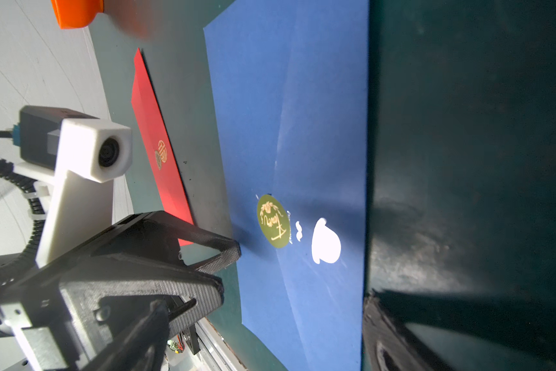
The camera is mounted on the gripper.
Input: Turn the photo upside down with a half-turn. Is the green seal then to the right or left of the red envelope at <144, 104>?
Output: Left
Input: If the red envelope at <144, 104> were in the middle of the frame, which direction, right or left, would the camera turn to put the green seal there instead?
Output: Right
Input: With only the camera's flash lighting them and equally reflective surfaces, which should I tell someone will look brighter, the red envelope at <144, 104> or the green seal?
Output: The green seal
Input: In a depth map from this camera where larger values mean farther, would the red envelope at <144, 104> have a smaller value than the green seal?
Output: No
Input: Reading the image from its top edge downward, does the green seal come before the red envelope at <144, 104>?
Output: No
